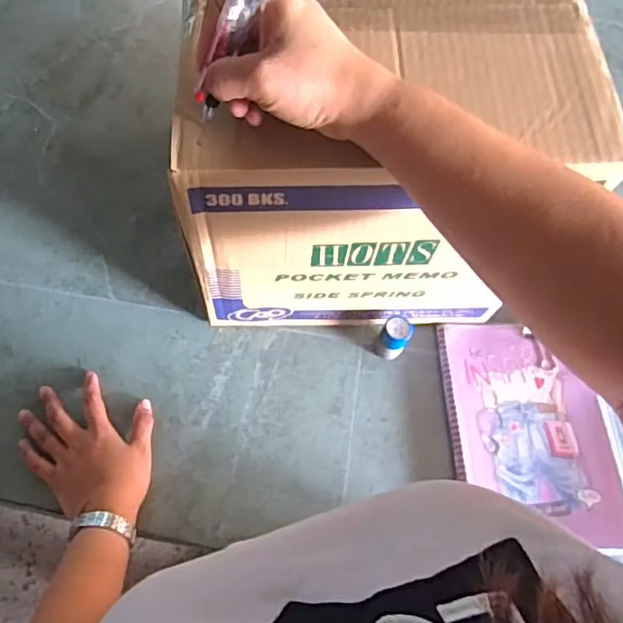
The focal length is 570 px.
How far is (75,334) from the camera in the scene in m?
0.625

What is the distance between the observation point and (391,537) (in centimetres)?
27.8

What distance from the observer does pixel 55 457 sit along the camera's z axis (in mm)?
553

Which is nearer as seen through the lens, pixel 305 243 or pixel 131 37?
pixel 305 243

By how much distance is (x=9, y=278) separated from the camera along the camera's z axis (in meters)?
0.641

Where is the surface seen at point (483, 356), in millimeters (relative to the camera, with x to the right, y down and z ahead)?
(175, 45, 642)

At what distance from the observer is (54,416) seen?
56.4 cm

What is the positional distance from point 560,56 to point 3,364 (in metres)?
0.597

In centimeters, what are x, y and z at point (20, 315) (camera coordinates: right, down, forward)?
(-33.8, 0.4, 62.6)

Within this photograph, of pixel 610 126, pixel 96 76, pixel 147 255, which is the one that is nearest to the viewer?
pixel 610 126

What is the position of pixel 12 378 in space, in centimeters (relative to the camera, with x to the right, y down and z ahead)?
(-33.0, 7.4, 60.0)

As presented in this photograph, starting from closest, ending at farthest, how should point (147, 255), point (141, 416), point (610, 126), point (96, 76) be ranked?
point (610, 126), point (141, 416), point (147, 255), point (96, 76)

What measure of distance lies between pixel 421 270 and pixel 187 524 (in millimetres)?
328

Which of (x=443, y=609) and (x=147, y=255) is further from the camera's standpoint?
(x=147, y=255)

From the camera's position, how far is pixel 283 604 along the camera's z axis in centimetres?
26.9

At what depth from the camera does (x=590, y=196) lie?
314 millimetres

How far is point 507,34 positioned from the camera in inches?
16.57

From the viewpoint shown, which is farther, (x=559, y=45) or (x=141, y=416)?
(x=141, y=416)

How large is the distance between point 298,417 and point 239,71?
0.388 m

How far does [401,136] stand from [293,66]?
7.3 cm

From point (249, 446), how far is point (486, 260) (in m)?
0.347

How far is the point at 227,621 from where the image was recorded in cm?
26.7

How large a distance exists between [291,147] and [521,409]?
1.275ft
